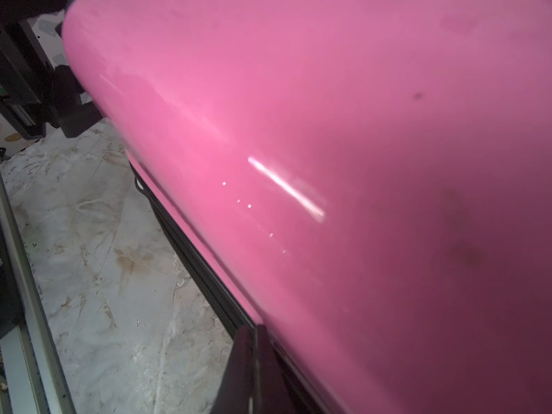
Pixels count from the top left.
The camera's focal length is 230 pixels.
Q1. Depth to the surface at (266, 69), please. A rough figure will do.
A1. ~6 cm

Q2. Distance, the surface at (144, 361) to the surface at (266, 69)? A rough figure will do.
A2. ~27 cm

Q3. Which is further off, the surface at (28, 220) or the surface at (267, 126)?
A3. the surface at (28, 220)

Q4. So how far away from us is the surface at (123, 244) in this picture? A rough figure will do.
A4. ~29 cm

